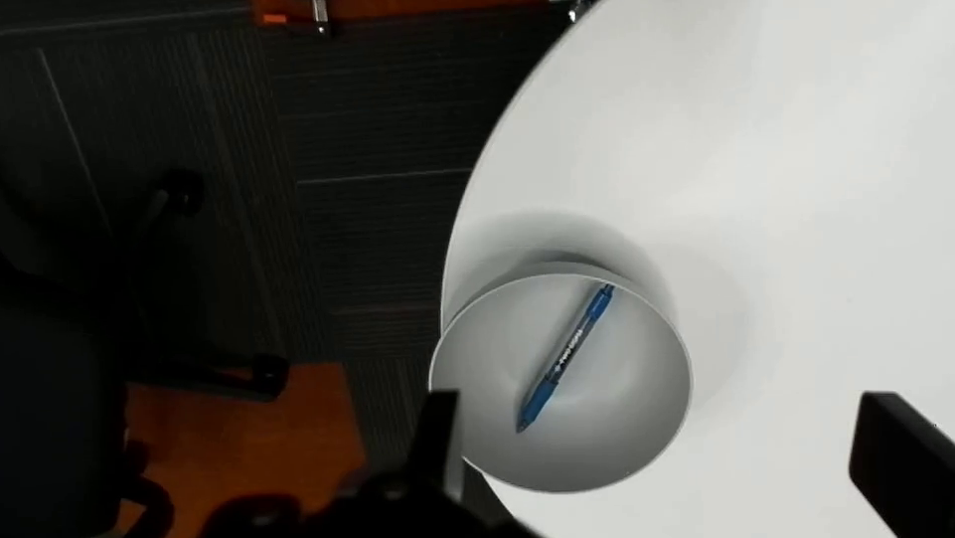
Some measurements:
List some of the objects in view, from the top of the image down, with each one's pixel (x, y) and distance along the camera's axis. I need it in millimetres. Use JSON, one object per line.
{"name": "blue pen", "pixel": [544, 390], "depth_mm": 523}
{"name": "white bowl", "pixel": [625, 395], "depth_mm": 532}

